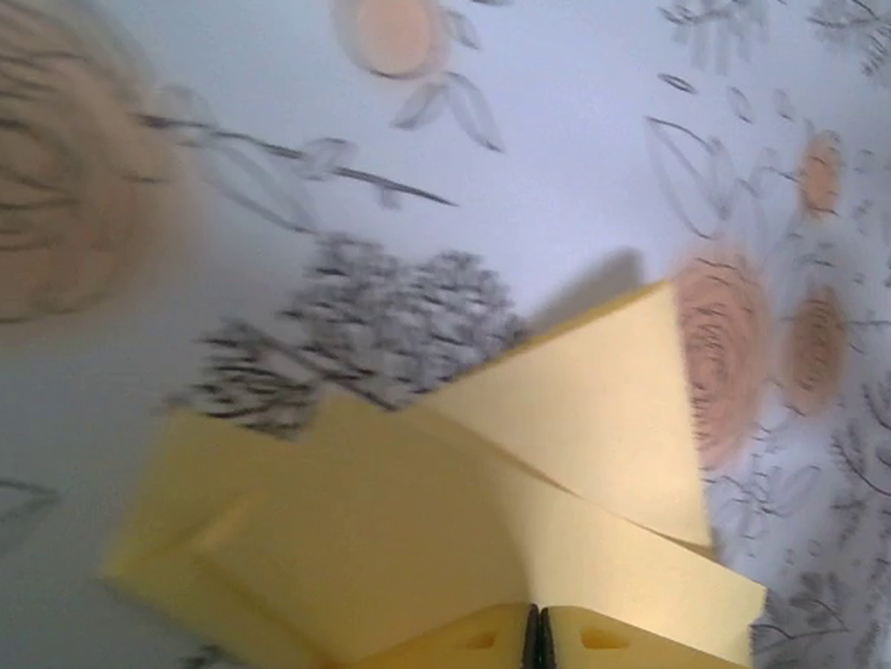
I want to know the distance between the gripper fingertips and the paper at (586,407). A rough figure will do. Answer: 0.03 m
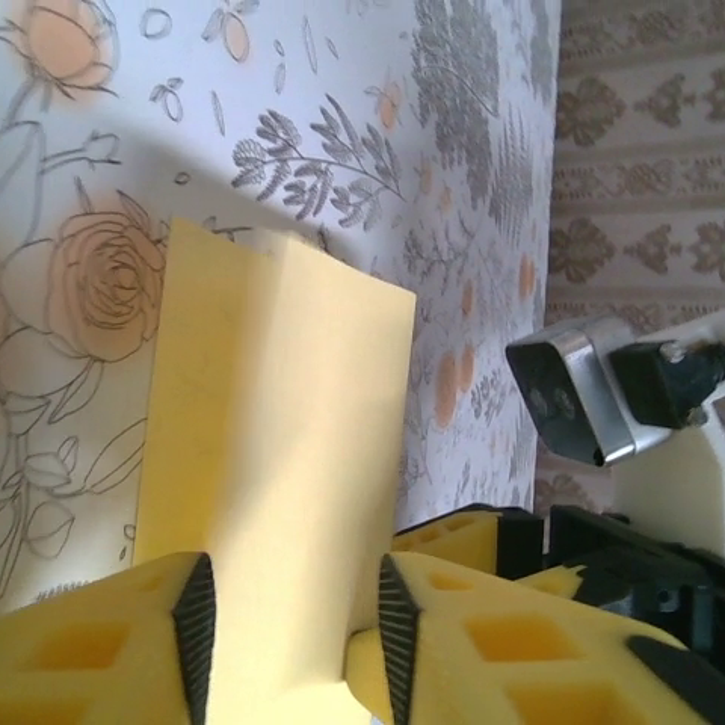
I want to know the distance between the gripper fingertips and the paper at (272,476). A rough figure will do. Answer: 0.05 m
